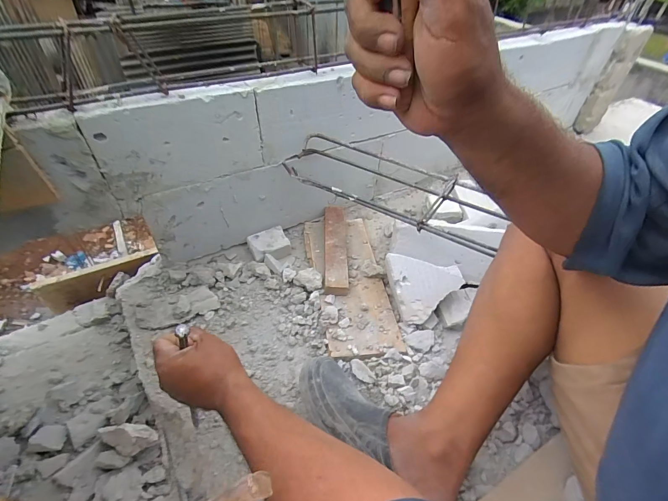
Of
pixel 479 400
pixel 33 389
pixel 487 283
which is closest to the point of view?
pixel 479 400

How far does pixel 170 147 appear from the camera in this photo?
0.632 metres

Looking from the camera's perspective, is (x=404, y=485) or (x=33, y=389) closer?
(x=404, y=485)

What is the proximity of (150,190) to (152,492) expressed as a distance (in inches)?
20.66

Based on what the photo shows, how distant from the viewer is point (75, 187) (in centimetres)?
59.2

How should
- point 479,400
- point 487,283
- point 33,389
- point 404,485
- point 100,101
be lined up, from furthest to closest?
point 33,389
point 100,101
point 487,283
point 479,400
point 404,485

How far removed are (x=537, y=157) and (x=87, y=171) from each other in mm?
682

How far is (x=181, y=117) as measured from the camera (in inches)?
24.06

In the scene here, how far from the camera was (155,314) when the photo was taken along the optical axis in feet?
2.243

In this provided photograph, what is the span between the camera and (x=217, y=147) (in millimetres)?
674

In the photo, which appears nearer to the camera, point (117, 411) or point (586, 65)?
point (117, 411)

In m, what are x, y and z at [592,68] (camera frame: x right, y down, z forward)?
(0.891, -0.628, 1.147)

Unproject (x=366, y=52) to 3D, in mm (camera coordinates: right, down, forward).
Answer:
(23, -138, 232)

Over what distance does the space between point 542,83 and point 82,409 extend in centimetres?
149.4

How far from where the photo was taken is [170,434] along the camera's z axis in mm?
571

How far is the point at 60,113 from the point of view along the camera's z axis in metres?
0.541

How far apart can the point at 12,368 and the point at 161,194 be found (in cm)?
49.0

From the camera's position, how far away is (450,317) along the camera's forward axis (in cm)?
68.3

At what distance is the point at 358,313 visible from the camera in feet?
2.282

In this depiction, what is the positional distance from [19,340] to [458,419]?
0.935m

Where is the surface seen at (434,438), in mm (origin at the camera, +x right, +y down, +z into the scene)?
(131, 245, 434)

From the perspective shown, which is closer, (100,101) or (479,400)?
(479,400)

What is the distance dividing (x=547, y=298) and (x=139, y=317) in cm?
72.8
